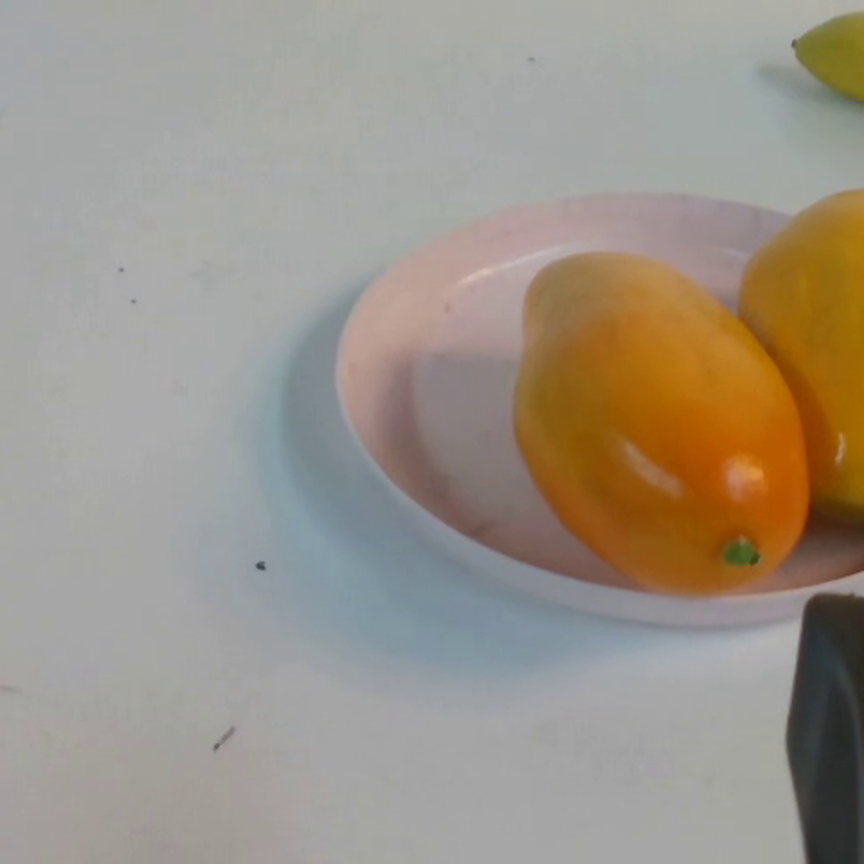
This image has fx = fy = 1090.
The physical width of the fruit at x=659, y=427 comes out to 6.4 centimetres.
The fruit at x=659, y=427 sits 23.1 centimetres from the camera.
